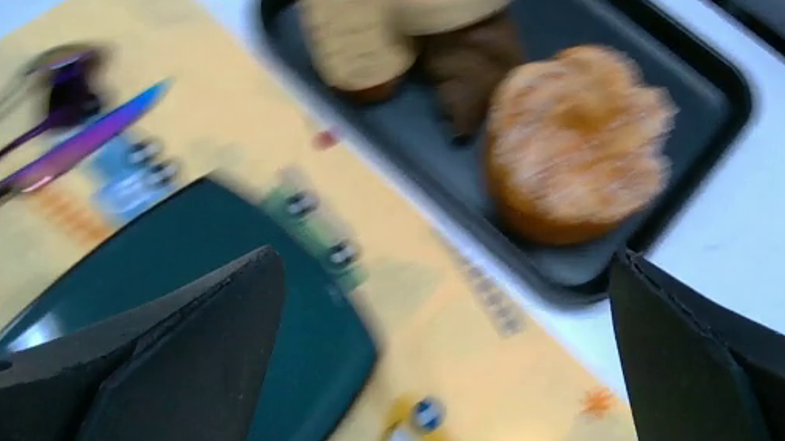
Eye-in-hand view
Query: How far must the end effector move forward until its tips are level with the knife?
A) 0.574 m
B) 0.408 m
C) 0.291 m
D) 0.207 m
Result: D
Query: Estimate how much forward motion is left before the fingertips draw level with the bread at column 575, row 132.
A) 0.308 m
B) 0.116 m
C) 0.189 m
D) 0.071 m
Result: C
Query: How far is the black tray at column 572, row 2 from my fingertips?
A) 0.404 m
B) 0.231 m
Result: A
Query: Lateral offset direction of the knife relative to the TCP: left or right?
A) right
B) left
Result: B
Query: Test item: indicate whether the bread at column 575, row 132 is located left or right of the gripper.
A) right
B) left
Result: A
